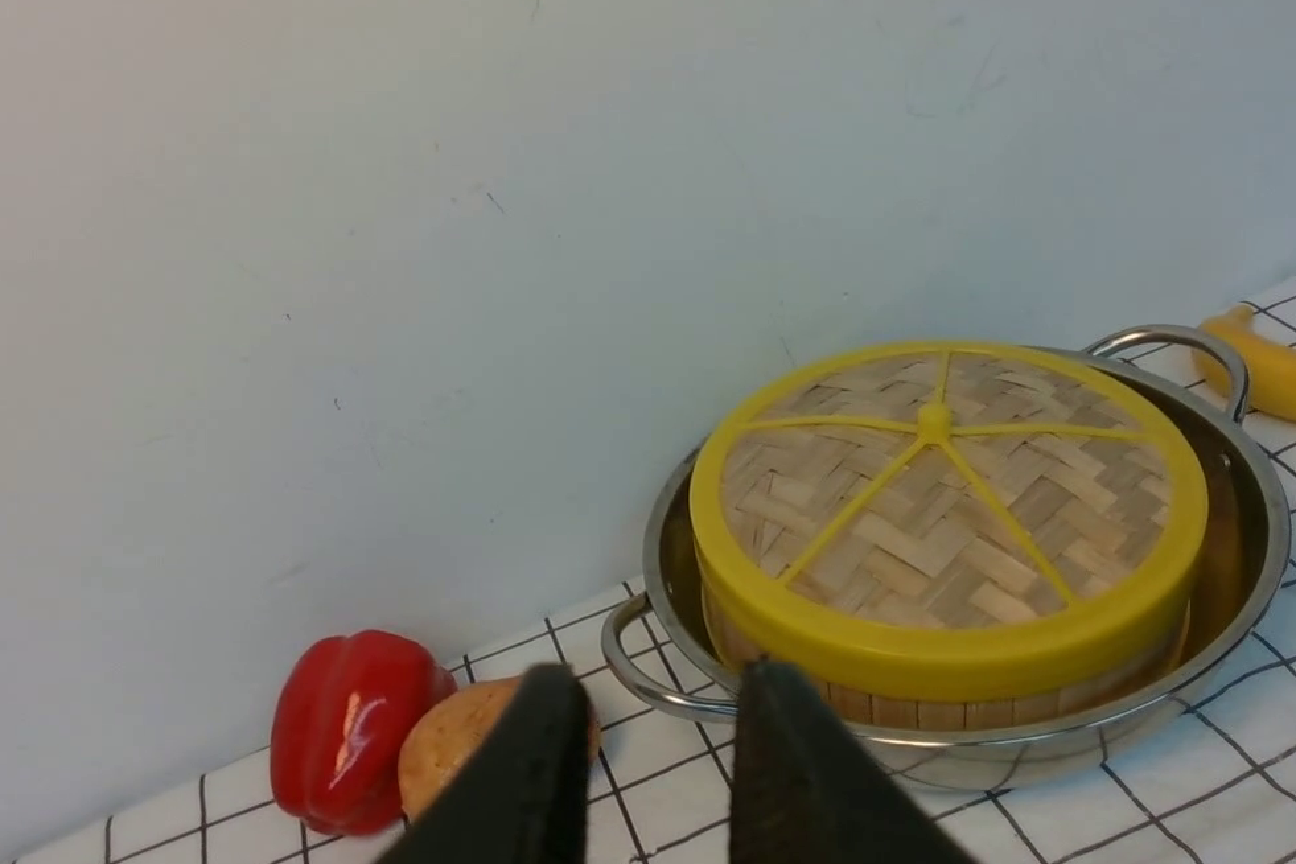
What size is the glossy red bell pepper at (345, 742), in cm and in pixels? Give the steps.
Actual size: about 9.0 cm
Endpoints: (309, 827), (393, 634)
Apparent size = sqrt((393 - 309)^2 + (827 - 634)^2) = 210 px
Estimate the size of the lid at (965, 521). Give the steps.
Actual size: about 20.8 cm
Endpoints: (694, 521), (1204, 521)
Apparent size = 1204 - 694 = 510 px
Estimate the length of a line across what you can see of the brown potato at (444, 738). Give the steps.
Actual size: about 6.0 cm
Endpoints: (400, 793), (491, 680)
Apparent size = sqrt((491 - 400)^2 + (793 - 680)^2) = 145 px
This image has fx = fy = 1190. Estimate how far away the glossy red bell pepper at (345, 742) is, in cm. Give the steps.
Depth = focal length * actual size / apparent size = 1190 * 9.0 / 210 = 51.0 cm
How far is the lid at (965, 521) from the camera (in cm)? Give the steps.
Depth = focal length * actual size / apparent size = 1190 * 20.8 / 510 = 48.5 cm
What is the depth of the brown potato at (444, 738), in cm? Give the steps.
Depth = focal length * actual size / apparent size = 1190 * 6.0 / 145 = 49.2 cm
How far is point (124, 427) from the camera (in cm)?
51.8
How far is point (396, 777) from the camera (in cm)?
52.9
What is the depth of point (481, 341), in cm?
56.2
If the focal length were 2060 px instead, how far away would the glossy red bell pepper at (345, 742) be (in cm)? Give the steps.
Depth = focal length * actual size / apparent size = 2060 * 9.0 / 210 = 88.3 cm
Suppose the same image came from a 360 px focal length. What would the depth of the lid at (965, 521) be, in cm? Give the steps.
Depth = focal length * actual size / apparent size = 360 * 20.8 / 510 = 14.7 cm
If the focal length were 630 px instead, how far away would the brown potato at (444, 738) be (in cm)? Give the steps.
Depth = focal length * actual size / apparent size = 630 * 6.0 / 145 = 26.1 cm
